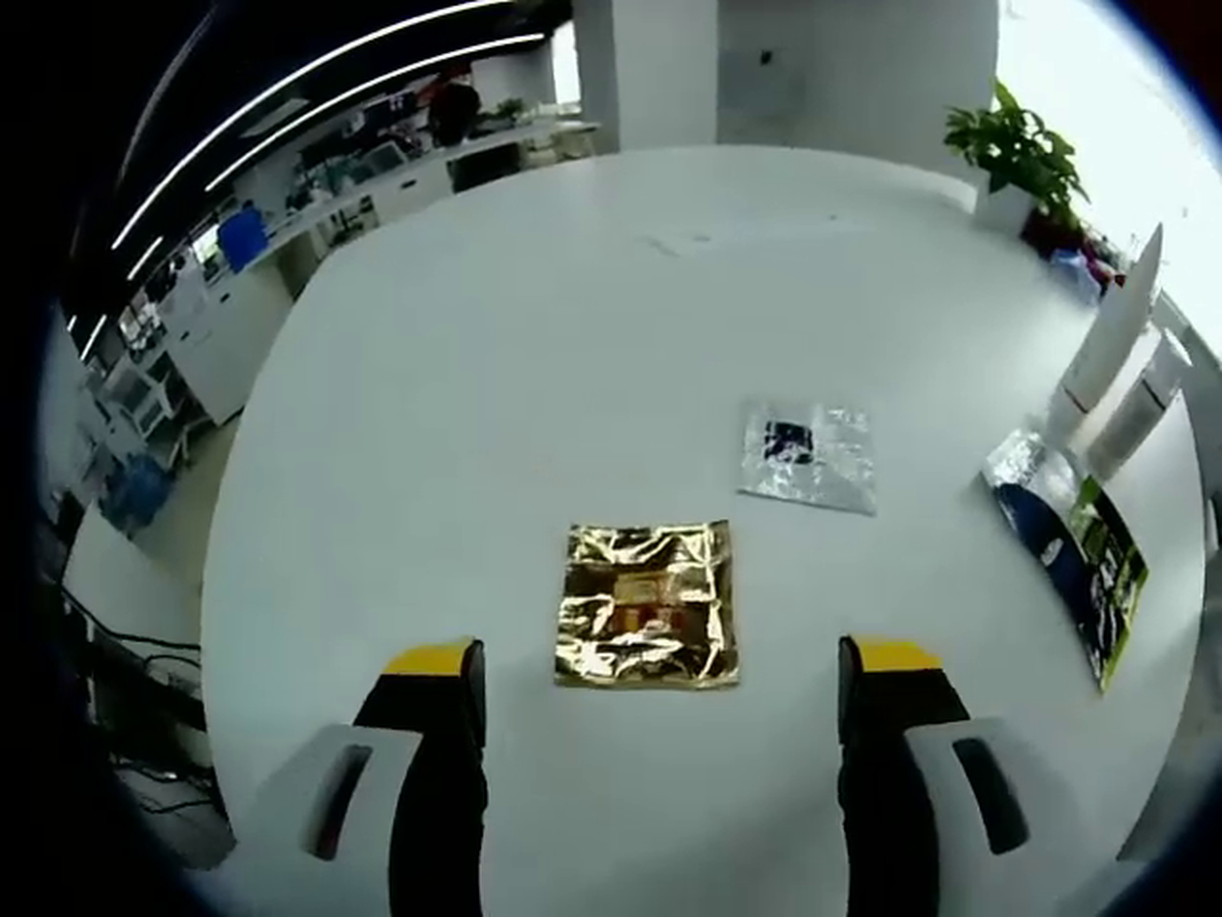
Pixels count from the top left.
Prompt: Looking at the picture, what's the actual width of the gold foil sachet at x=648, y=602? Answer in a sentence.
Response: My estimate is 0.063 m.

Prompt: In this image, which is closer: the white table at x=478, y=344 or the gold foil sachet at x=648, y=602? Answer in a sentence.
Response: The gold foil sachet is nearer.

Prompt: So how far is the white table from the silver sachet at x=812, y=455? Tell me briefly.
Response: Approximately 0.214 m.

